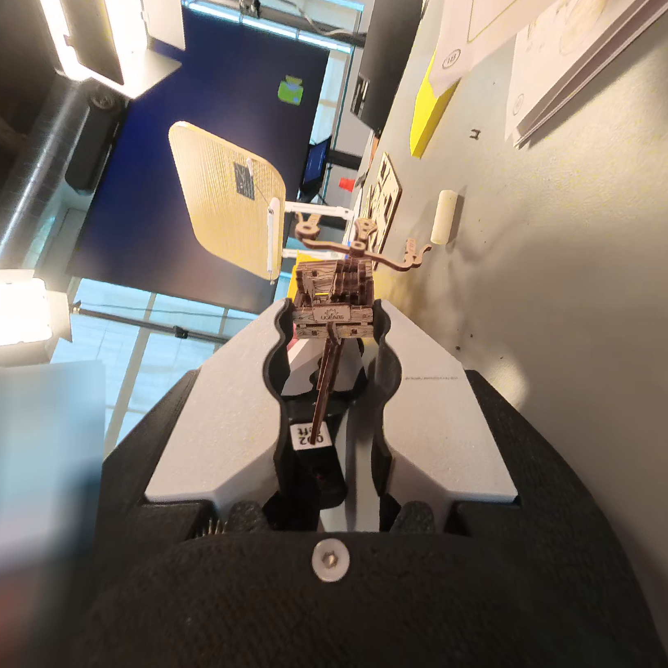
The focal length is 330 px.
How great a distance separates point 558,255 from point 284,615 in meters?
0.108

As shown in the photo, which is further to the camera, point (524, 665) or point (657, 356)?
point (657, 356)

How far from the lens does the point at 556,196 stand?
4.03 inches

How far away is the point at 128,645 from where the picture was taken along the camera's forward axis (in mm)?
43

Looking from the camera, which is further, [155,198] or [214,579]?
[155,198]

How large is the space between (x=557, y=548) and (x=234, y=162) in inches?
26.41

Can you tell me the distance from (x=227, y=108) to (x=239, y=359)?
2182mm

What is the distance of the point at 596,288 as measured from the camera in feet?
0.268

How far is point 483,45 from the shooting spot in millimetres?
97

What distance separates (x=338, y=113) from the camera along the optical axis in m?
3.660

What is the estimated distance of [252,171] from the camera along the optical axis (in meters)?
0.580

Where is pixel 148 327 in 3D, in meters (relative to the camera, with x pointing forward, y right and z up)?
(1.034, -0.588, 0.025)

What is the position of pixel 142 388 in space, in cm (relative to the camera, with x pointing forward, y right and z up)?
(287.5, -168.1, -46.9)

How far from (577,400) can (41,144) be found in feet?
11.120

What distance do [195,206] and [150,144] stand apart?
1.349 metres

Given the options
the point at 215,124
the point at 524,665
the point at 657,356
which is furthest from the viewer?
the point at 215,124

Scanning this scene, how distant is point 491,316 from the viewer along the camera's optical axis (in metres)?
0.124

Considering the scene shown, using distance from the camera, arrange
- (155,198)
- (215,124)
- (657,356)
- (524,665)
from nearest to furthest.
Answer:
(524,665)
(657,356)
(155,198)
(215,124)

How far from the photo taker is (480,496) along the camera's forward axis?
63 mm

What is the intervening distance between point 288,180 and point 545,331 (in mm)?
1897

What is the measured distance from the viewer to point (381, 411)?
0.238m

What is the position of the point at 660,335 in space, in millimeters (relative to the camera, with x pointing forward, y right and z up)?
(66, 65, 0)

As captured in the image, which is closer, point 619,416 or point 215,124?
point 619,416
